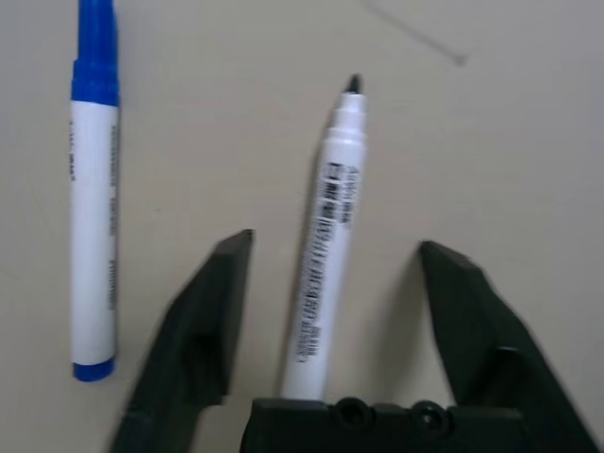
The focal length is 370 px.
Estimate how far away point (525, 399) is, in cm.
7.7
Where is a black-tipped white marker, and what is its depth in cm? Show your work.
Pixel: (326, 256)
Edge pixels: (309, 234), (349, 241)
Apparent span = √((349 - 309)² + (241 - 234)²) = 41 px
Physical span ≈ 1.5 cm
Distance from the camera = focal length · physical span / apparent span = 370 · 1.5 / 41 = 13.5 cm
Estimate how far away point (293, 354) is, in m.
0.148
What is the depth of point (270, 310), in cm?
14.9
